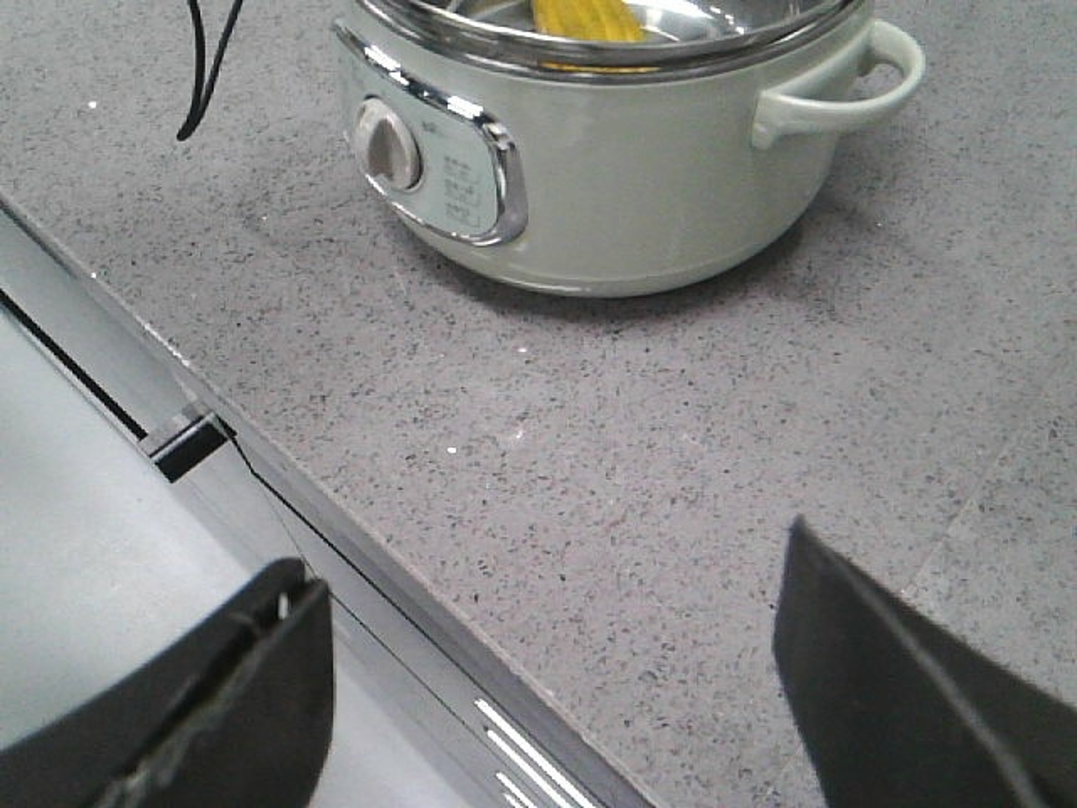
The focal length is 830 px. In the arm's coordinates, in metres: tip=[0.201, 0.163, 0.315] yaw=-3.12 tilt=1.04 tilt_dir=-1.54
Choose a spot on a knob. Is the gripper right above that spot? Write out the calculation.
Knob: at (382, 143)
Where the gripper would land: below the picture
Error right in the picture ≈ -0.068 m
Error up in the picture ≈ 0.246 m
Picture right, in the arm's axes = (cos(yaw), sin(yaw)) = (cos(-3.12), sin(-3.12)) = (-1.000, -0.022)
Picture up, in the arm's axes = (-sin(yaw), cos(yaw)) = (0.022, -1.000)
Move = error right × picture right + error up × picture up = -0.068 × (-1.000, -0.022) + 0.246 × (0.022, -1.000) = (0.073, -0.245) m
New position = tip + move = (0.201, 0.163) + (0.073, -0.245) = (0.274, -0.082) m
Length of the move = √(0.073² + (-0.245)²) = 0.256 m
Lined up (within 0.02 m)? 0.256 ≥ 0.02, so no
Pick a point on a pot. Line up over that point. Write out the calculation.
Pot: at (599, 169)
Where the gripper would land: below the picture
Error right in the picture ≈ 0.021 m
Error up in the picture ≈ 0.219 m
Picture right, in the arm's axes = (cos(yaw), sin(yaw)) = (cos(-3.12), sin(-3.12)) = (-1.000, -0.022)
Picture up, in the arm's axes = (-sin(yaw), cos(yaw)) = (0.022, -1.000)
Move = error right × picture right + error up × picture up = 0.021 × (-1.000, -0.022) + 0.219 × (0.022, -1.000) = (-0.016, -0.219) m
New position = tip + move = (0.201, 0.163) + (-0.016, -0.219) = (0.185, -0.056) m
Length of the move = √((-0.016)² + (-0.219)²) = 0.220 m
Lined up to begin with (within 0.02 m)? 0.220 ≥ 0.02, so no
